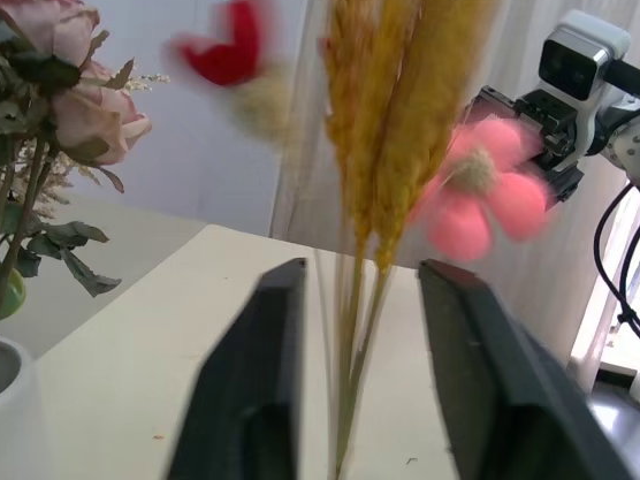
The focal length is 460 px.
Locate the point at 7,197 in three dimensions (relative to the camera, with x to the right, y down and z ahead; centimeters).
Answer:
(-12.4, -1.7, 17.7)

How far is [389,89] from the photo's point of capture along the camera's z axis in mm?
90

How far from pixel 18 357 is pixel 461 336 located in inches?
7.28

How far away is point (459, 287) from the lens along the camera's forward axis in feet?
0.270

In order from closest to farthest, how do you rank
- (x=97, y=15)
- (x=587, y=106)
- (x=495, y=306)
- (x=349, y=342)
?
(x=495, y=306) → (x=349, y=342) → (x=97, y=15) → (x=587, y=106)

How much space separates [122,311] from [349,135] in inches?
17.70

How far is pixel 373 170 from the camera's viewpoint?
9.5cm

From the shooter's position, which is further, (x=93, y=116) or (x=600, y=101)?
(x=600, y=101)

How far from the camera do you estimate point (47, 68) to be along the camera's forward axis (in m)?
0.162

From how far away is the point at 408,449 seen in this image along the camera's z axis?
0.356 m

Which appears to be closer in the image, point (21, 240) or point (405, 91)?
point (405, 91)

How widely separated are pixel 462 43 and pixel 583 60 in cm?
26.7

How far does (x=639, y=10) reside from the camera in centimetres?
137.7

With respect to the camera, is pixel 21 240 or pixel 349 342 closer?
pixel 349 342

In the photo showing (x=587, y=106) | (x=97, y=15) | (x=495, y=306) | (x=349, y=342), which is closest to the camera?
(x=495, y=306)

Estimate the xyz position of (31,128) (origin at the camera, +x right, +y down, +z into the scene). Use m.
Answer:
(-0.111, -0.043, 0.171)

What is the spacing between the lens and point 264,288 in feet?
0.273

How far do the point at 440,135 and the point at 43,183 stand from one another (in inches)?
6.77

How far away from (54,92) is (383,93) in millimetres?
141

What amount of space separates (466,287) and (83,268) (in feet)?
0.642

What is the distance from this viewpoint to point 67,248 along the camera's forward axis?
21.1cm

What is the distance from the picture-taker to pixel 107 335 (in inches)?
16.99

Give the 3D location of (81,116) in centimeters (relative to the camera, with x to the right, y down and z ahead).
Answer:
(-9.5, -4.9, 17.7)
